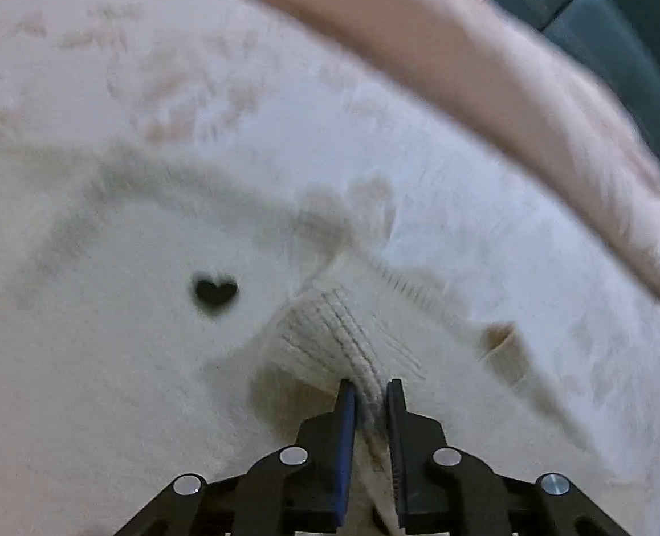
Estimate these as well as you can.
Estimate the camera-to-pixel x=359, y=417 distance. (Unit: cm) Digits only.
11.0
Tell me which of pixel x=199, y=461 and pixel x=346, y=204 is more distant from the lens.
pixel x=346, y=204
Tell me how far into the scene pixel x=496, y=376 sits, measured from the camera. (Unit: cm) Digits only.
19.7
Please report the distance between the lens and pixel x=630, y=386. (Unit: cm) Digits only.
36.5
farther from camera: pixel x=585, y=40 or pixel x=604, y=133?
pixel x=585, y=40
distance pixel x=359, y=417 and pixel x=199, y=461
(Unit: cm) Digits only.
6.4
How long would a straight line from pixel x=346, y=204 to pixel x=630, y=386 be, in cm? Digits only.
51.2
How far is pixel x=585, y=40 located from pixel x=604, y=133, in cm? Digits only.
56.1
